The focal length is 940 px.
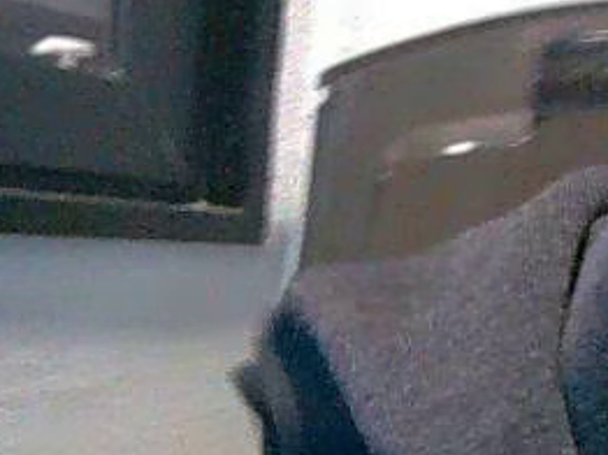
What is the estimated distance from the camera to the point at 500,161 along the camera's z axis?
433mm

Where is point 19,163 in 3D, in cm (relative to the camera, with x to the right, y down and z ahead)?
(-16.3, -3.5, 58.1)

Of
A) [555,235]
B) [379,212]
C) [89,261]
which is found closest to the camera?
[555,235]

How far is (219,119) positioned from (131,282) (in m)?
0.135

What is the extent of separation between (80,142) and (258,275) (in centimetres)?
15.6

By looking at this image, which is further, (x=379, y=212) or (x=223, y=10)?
(x=223, y=10)

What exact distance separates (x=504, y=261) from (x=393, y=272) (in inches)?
0.68

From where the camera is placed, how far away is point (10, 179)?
0.575 m

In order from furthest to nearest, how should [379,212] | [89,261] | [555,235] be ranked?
[89,261] → [379,212] → [555,235]

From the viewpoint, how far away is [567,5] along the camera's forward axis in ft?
1.369

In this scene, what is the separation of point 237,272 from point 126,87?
14.3 centimetres

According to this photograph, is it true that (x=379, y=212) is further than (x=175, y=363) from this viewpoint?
No

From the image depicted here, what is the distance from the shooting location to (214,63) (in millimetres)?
680

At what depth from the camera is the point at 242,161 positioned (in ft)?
2.203

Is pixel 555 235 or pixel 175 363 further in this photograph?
pixel 175 363

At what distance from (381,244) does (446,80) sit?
8.6 cm

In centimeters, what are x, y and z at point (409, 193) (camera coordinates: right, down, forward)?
(5.3, -1.6, 46.7)

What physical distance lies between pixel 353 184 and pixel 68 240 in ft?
0.628

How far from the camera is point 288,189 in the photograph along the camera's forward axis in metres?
0.686

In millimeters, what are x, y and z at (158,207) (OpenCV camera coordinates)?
(-90, -11, 624)

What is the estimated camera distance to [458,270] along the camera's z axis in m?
0.103

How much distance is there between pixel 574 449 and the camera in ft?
0.252

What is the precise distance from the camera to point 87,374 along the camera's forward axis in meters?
0.595
